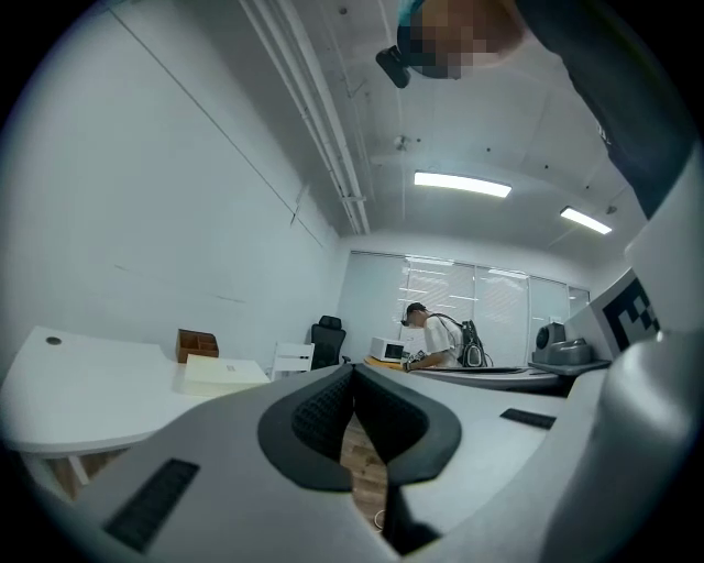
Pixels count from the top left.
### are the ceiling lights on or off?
switched on

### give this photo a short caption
gripper's view of a white-walled office

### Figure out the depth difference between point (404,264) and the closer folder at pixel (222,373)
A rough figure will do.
2.3 meters farther.

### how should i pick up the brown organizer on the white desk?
grip it by its outer sides and keep it level so nothing inside spills.

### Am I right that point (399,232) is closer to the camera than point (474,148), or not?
No.

